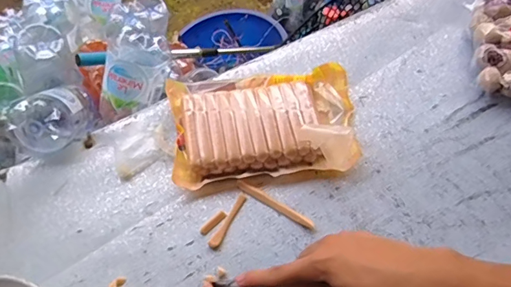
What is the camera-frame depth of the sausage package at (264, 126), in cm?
51.5
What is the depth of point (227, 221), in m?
0.473
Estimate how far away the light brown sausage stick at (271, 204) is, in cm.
48.4
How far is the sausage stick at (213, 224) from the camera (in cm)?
47.7
